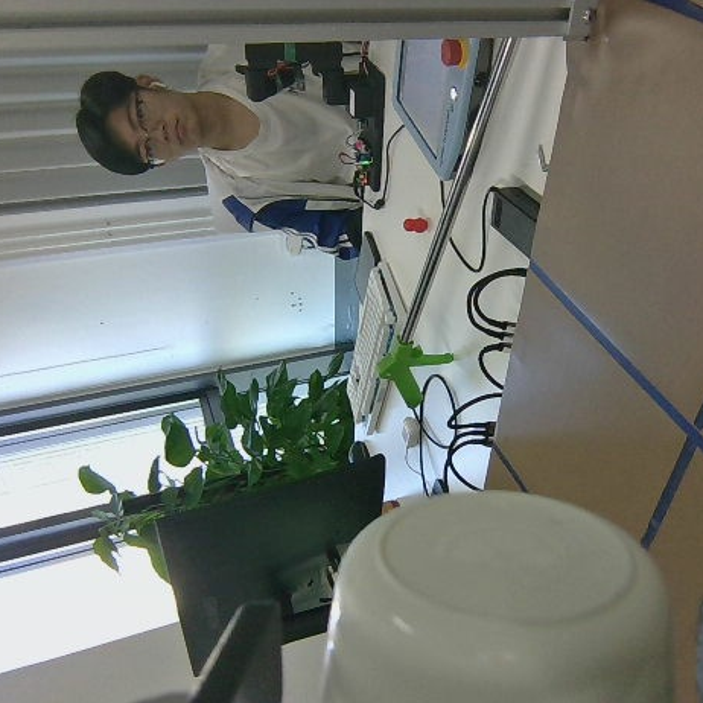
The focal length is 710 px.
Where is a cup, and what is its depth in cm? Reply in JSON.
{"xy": [489, 623], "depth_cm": 10.2}
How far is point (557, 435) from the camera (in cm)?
67.6
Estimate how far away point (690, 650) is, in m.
0.551
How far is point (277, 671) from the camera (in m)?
0.143
